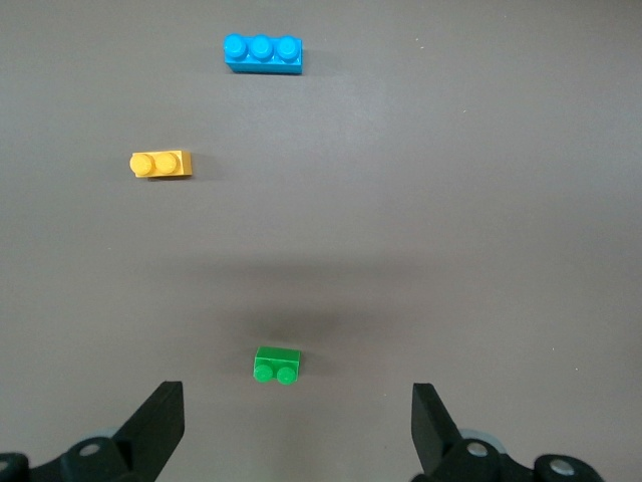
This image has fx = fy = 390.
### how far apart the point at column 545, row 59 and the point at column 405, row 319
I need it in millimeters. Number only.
408

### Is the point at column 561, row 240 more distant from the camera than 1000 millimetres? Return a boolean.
False

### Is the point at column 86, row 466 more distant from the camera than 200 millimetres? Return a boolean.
False

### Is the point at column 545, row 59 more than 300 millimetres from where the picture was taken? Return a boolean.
True

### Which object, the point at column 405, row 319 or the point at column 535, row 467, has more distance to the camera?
point at column 405, row 319

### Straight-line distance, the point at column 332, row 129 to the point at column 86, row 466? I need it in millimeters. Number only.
489

